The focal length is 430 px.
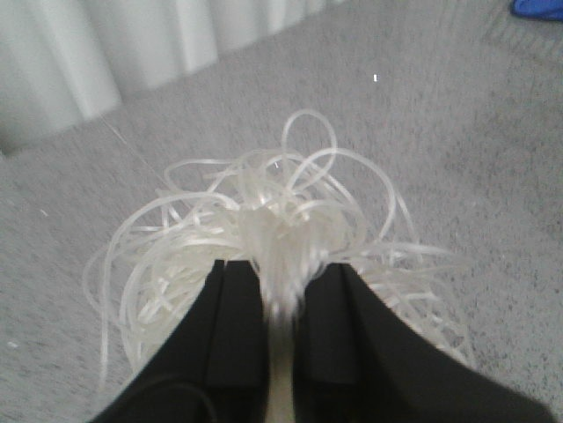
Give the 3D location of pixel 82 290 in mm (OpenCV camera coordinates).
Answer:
(-150, 74, 326)

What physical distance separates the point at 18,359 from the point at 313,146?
294 mm

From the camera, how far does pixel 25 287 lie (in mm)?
328

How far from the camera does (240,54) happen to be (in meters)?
0.546

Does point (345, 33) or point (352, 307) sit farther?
point (345, 33)

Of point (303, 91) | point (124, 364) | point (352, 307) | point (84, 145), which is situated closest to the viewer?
point (352, 307)

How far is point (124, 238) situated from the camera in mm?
356

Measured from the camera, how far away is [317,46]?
0.555 m

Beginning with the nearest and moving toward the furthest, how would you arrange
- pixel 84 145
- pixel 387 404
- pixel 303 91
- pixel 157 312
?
pixel 387 404 → pixel 157 312 → pixel 84 145 → pixel 303 91

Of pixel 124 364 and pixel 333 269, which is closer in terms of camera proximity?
pixel 333 269

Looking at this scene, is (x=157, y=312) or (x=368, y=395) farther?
(x=157, y=312)

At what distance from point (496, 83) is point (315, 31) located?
0.774 ft

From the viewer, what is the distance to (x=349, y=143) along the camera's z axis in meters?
0.429

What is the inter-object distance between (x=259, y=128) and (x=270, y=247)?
34.6 centimetres

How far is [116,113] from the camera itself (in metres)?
0.470

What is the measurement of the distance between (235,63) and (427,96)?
9.07 inches

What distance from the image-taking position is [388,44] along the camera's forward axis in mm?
552

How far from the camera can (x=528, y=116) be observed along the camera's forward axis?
450 mm

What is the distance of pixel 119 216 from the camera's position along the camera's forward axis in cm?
37.2

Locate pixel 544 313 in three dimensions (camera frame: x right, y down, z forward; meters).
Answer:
(0.186, 0.086, 0.307)

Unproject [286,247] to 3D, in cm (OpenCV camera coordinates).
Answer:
(0.1, 1.4, 11.2)

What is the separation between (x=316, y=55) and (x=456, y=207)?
271mm

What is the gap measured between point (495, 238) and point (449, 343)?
0.104m
